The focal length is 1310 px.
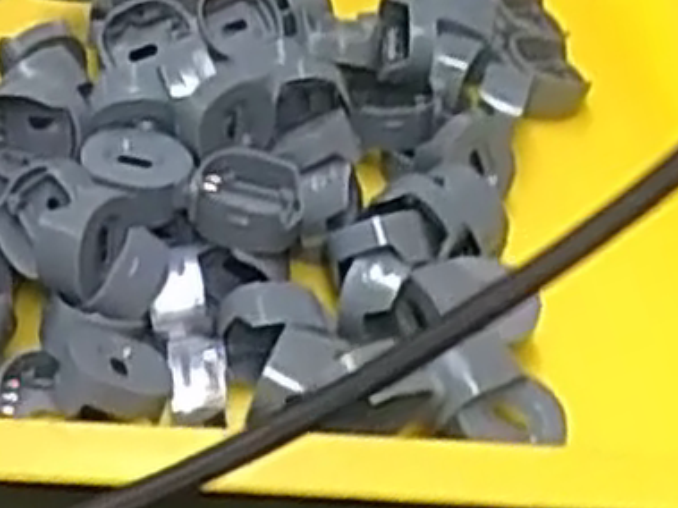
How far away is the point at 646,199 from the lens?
210 mm

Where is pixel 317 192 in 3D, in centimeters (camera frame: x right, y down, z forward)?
(-0.6, -1.6, 34.1)

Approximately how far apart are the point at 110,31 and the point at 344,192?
0.297ft

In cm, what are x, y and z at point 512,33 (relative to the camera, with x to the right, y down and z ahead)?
(5.3, -6.9, 41.4)

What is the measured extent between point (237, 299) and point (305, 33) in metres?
0.092

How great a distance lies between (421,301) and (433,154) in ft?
0.163

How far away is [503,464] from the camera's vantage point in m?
0.287

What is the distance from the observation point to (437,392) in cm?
30.6

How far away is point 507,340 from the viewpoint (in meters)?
0.332

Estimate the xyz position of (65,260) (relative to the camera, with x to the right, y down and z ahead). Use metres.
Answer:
(-0.065, 0.002, 0.306)

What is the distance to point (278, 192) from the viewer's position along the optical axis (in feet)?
1.107

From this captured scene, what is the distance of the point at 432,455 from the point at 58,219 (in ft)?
0.329

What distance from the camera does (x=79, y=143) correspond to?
12.98 inches

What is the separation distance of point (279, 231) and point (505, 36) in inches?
4.92

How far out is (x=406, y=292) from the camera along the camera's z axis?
331 mm

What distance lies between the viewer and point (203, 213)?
330mm

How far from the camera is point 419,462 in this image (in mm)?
286
